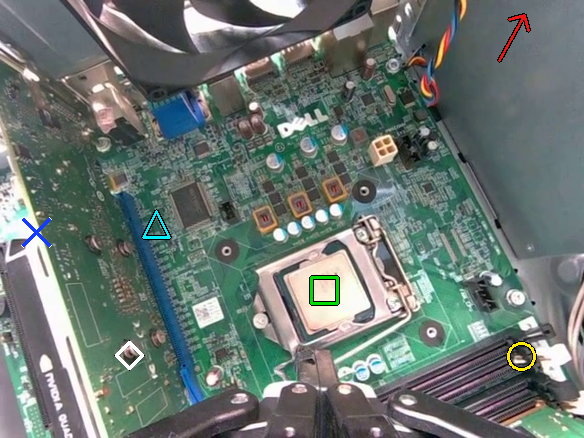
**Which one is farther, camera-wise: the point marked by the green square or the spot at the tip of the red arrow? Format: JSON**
{"estimate": "point marked by the green square"}

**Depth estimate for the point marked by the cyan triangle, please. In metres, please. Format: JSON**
{"estimate_m": 0.182}

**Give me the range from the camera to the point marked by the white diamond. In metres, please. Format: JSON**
{"estimate_m": 0.125}

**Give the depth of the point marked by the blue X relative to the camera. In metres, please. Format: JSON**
{"estimate_m": 0.108}

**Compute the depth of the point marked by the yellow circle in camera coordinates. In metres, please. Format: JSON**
{"estimate_m": 0.159}

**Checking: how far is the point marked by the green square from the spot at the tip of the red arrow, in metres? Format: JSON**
{"estimate_m": 0.129}

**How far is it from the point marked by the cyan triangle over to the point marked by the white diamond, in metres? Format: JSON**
{"estimate_m": 0.074}

